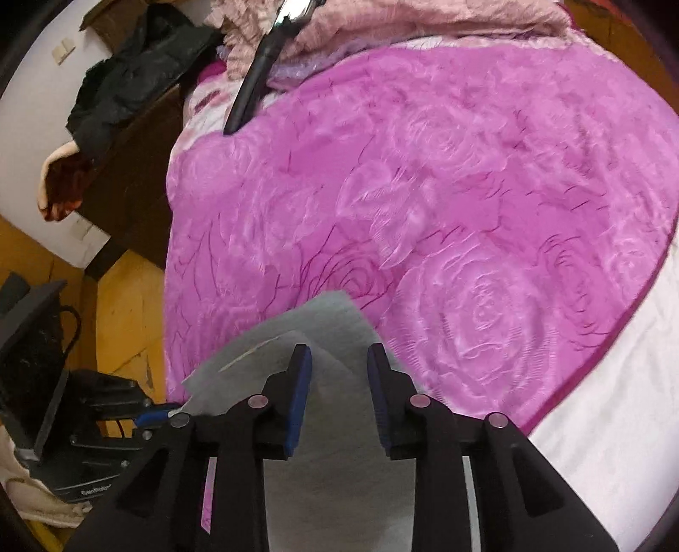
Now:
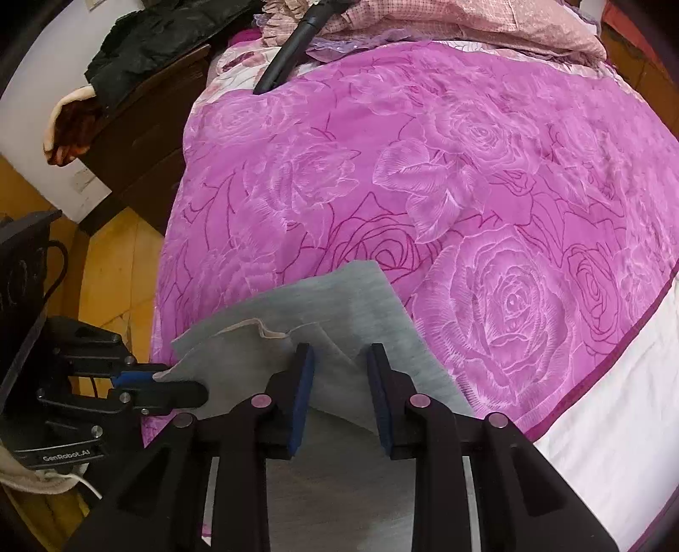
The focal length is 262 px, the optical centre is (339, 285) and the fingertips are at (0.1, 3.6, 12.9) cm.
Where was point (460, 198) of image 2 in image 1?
[423, 215]
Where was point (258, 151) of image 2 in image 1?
[231, 199]
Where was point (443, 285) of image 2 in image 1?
[410, 306]
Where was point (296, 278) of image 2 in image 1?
[275, 315]
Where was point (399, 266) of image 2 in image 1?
[366, 293]
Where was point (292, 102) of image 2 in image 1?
[257, 143]
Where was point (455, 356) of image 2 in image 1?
[429, 372]
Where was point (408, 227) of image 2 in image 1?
[372, 254]
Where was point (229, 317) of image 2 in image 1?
[226, 355]
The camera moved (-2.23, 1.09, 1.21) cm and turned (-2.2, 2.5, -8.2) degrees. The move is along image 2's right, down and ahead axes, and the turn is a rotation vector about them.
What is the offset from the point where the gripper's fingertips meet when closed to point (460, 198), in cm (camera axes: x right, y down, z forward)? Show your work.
Same point in image 1: (423, 215)
Lens distortion: too large to triangulate
Depth by eye ~ 14.0 cm
Right of the camera ~ 7.3 cm
Down from the camera ~ -5.2 cm
From the fingertips = (right, down, depth) - fingertips = (7.3, -5.2, 14.0) - (0.1, 3.6, 12.9) = (7.2, -8.8, 1.1) cm
Would the fingertips close on that exact spot? no
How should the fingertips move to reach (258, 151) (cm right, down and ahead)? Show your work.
Same point in image 1: (231, 199)
Lens distortion: noticeable, but triangulation still works here
With the camera's turn undone = (231, 199) rotated by (2.2, -2.5, 8.2) degrees = (230, 170)
Disparity in x = 230 - 258 = -28 px
Pixels from centre = 230 - 339 = -109 px
Depth = (focal length * move right - pixels from centre * move ahead) / disparity = (262 * (-2.23) - (-109) * 1.21) / (-28) = (-584.26 - (-131.89)) / (-28) = -452.37 / (-28) = 16.2 cm
Right of the camera ~ -5.7 cm
Down from the camera ~ -9.6 cm
From the fingertips = (right, down, depth) - fingertips = (-5.7, -9.6, 16.2) - (0.1, 3.6, 12.9) = (-5.8, -13.2, 3.3) cm
Would the fingertips close on that exact spot? no
